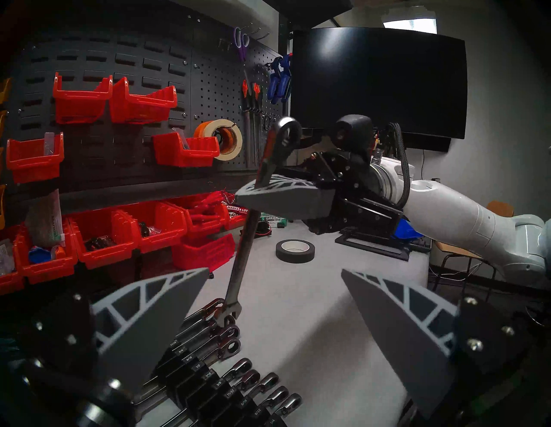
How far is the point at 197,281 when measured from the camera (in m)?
0.097

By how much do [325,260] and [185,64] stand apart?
0.685 metres

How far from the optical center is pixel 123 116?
0.368 m

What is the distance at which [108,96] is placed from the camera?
29.5 centimetres

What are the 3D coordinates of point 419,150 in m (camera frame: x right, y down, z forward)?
(1.442, -0.638, 1.917)

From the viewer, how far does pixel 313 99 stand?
2.330ft

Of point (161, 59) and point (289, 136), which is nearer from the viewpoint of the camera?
point (289, 136)

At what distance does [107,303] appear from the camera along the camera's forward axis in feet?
0.202

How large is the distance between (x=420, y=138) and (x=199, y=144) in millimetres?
2132

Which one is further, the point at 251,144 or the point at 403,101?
the point at 251,144

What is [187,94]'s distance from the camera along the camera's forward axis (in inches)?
22.17

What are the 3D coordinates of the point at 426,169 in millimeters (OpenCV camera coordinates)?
(1516, -452, 1920)

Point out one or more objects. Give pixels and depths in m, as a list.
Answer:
- slim chrome wrench (244, 253): 0.156 m

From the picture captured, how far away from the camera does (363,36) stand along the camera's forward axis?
1.946 ft

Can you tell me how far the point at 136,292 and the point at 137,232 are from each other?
35.8 cm

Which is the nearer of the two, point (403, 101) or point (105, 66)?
point (105, 66)

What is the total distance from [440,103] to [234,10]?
33.62 inches

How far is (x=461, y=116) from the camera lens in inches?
22.13
